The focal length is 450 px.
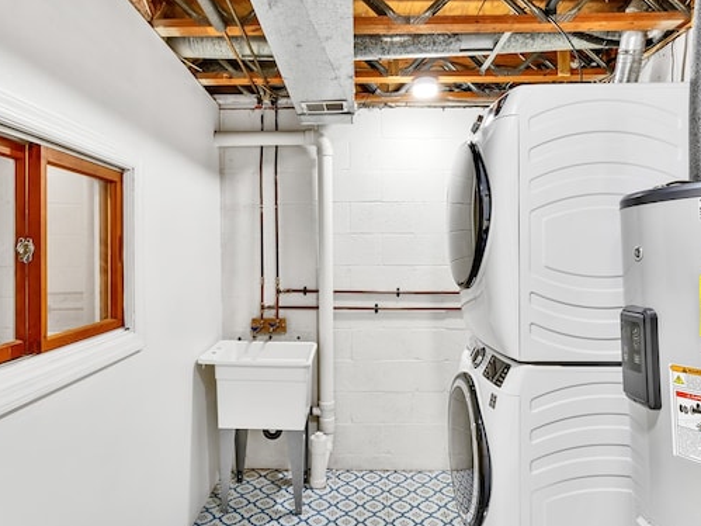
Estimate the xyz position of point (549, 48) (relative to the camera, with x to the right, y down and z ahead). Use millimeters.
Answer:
(975, -1051, 2182)

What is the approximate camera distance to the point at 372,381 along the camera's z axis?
3.03 m

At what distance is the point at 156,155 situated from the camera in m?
1.95

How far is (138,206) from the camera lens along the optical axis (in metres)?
1.78

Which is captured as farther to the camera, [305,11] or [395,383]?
[395,383]

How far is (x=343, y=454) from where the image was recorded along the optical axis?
305 cm

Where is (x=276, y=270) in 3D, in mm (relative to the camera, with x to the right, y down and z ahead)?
(-510, 50, 3032)

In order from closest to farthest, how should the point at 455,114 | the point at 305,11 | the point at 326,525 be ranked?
the point at 305,11
the point at 326,525
the point at 455,114

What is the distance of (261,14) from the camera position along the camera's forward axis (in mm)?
1417

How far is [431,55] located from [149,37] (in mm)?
1307

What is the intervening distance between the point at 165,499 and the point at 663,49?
3.09m

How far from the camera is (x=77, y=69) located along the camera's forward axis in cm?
137

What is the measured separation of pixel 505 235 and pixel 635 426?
67 cm

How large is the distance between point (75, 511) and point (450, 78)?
2568 mm

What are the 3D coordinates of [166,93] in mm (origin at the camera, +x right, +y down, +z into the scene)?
(-869, -799, 2062)

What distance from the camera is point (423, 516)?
101 inches

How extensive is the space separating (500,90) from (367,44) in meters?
1.17

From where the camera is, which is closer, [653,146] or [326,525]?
[653,146]

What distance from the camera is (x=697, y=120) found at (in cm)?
138

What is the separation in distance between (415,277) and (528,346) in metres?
1.54

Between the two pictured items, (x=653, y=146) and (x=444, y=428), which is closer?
(x=653, y=146)

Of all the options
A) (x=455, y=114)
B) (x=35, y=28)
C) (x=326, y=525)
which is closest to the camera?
(x=35, y=28)

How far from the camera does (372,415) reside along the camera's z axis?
3042 millimetres
